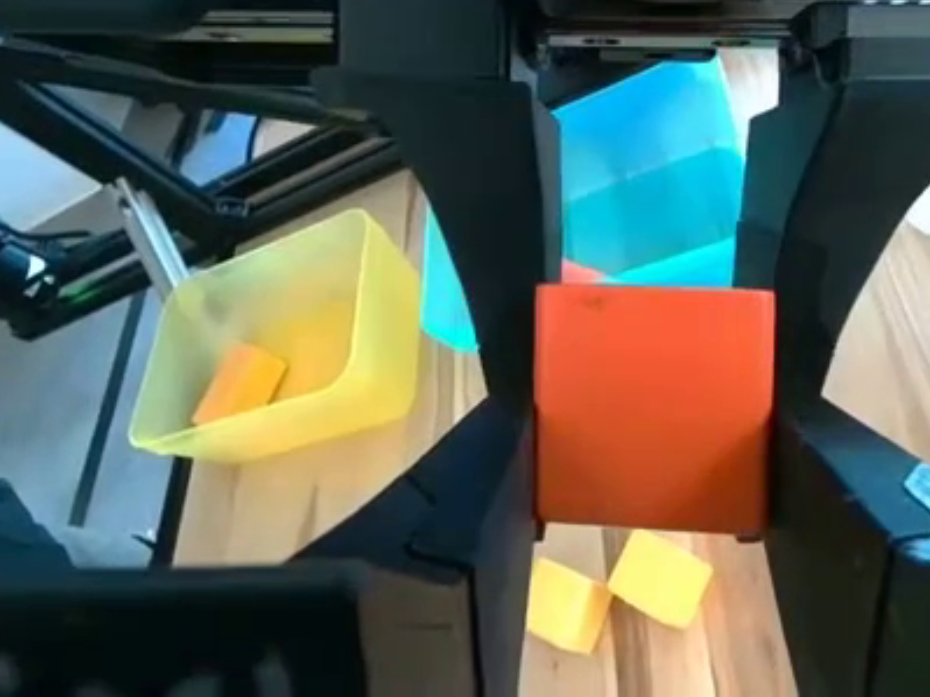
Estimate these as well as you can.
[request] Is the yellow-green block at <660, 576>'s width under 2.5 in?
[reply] yes
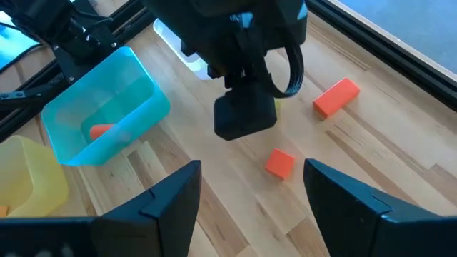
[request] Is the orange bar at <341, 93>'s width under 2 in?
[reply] yes
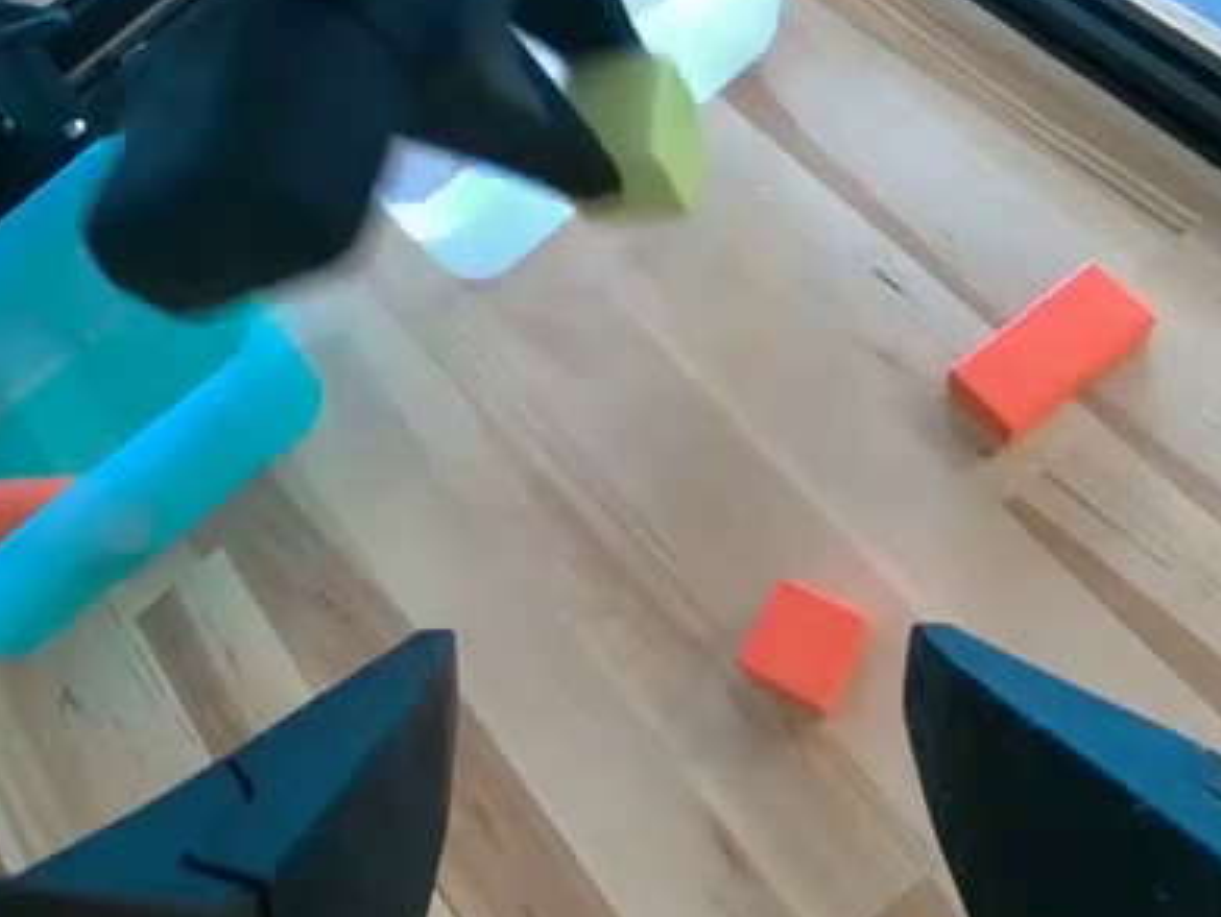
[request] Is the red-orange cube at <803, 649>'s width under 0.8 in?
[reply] no
